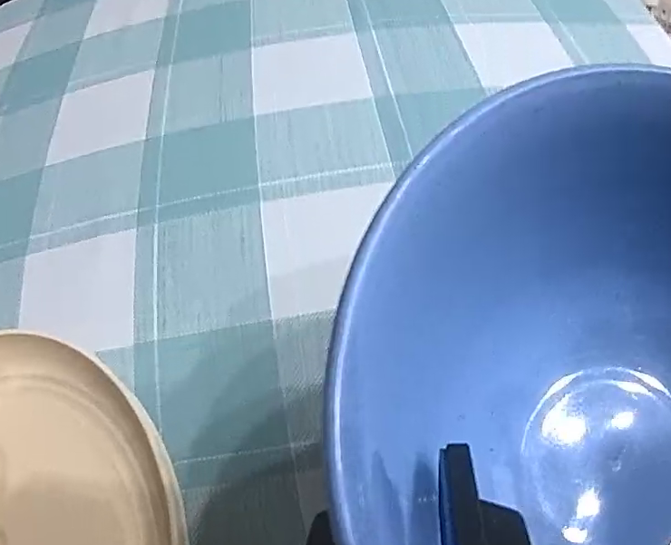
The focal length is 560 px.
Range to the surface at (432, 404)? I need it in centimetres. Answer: 12.2 cm
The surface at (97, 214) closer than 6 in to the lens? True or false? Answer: false
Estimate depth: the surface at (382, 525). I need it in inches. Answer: 3.2 in
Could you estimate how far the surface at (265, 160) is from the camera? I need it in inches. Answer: 12.8 in
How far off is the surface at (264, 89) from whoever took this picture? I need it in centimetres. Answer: 35.7 cm
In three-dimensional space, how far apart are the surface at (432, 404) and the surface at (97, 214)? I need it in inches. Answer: 10.4 in
